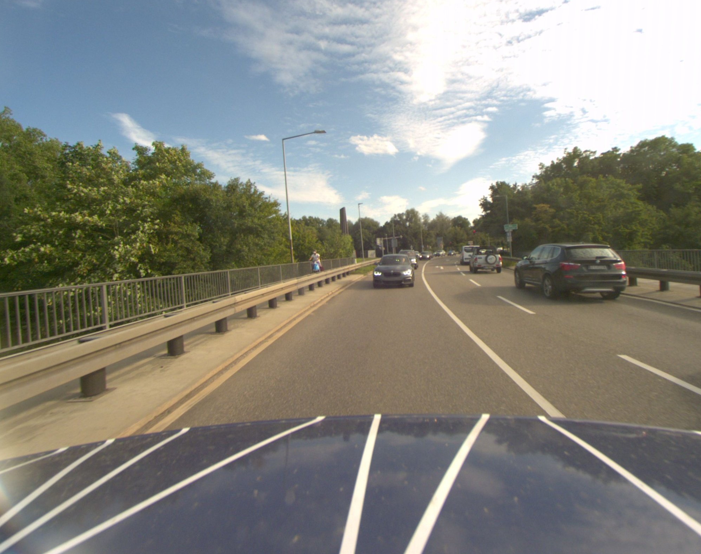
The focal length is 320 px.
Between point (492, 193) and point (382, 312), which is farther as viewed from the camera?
point (492, 193)

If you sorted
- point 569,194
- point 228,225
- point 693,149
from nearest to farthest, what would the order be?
1. point 228,225
2. point 569,194
3. point 693,149

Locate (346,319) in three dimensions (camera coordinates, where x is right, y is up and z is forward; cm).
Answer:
(-6, -105, 821)

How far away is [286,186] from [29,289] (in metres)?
13.8

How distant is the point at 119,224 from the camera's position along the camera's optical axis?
53.3 ft

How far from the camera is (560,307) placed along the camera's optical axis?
328 inches

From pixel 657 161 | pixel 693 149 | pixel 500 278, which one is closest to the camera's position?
pixel 500 278

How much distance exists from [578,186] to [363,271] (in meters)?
32.7

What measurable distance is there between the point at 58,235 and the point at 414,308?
50.8 feet

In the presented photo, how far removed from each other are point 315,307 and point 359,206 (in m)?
35.3

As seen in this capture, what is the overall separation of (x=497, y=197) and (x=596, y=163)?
14.8 meters

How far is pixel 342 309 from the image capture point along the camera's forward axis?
946 centimetres

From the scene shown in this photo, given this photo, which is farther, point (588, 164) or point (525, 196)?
point (588, 164)

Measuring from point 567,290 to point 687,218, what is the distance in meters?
36.6

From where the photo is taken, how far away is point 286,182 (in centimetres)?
1900

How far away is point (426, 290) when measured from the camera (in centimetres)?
1282

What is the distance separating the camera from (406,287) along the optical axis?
1443 cm

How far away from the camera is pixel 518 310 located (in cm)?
819

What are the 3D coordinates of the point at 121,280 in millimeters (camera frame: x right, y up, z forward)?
(-11200, -124, 16944)

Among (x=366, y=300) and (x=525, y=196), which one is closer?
(x=366, y=300)

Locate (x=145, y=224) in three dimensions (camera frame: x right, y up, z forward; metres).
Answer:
(-10.35, 2.74, 17.13)

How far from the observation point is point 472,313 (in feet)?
26.8

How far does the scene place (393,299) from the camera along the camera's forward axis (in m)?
11.1
